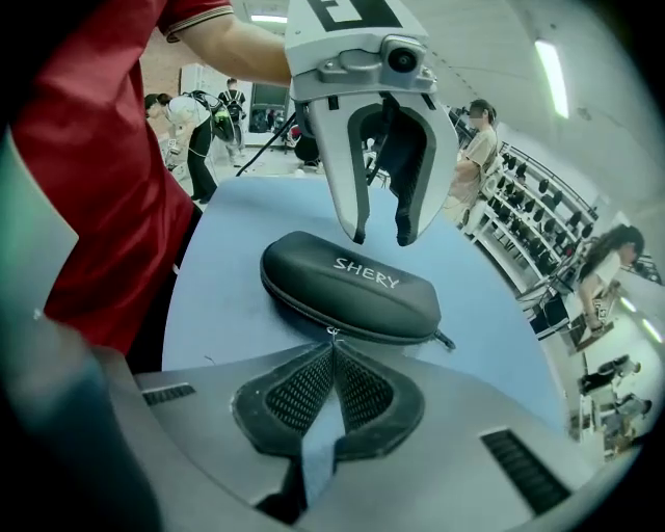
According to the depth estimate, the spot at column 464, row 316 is 195 mm from the camera.
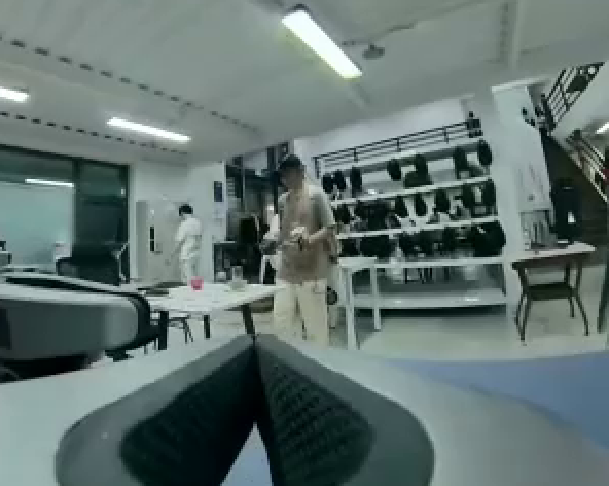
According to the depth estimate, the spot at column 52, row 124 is 3552 mm from the camera.
